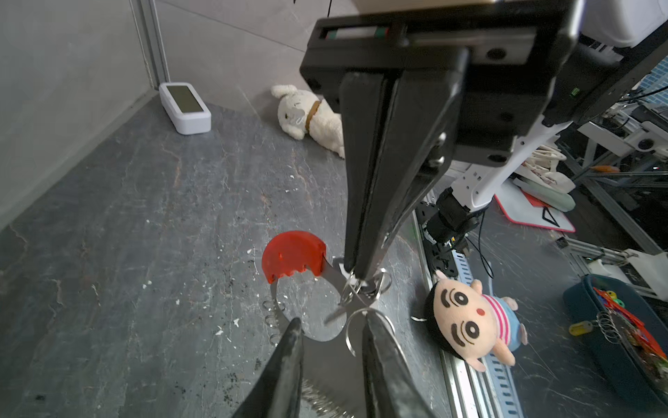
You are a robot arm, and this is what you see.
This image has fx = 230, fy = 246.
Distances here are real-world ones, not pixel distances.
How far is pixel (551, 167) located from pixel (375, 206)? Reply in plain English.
As the crow flies, pixel (551, 167) to pixel (375, 206) is 1062 mm.

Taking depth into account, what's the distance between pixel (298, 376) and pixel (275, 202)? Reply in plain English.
As the crow flies, pixel (298, 376) to pixel (275, 202) is 446 mm.

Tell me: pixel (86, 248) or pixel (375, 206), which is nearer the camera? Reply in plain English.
Between pixel (375, 206) and pixel (86, 248), the nearer to the camera turns out to be pixel (375, 206).

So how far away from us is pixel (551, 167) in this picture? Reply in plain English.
From where the picture was taken, pixel (551, 167) is about 828 mm away.

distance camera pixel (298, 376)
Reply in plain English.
From the viewpoint of this photo, pixel (298, 376) is 85 mm away.

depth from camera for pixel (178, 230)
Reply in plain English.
The distance from the camera to pixel (178, 230) is 415 mm.

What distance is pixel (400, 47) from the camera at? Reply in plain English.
The distance from the camera to pixel (400, 47) is 79 mm.

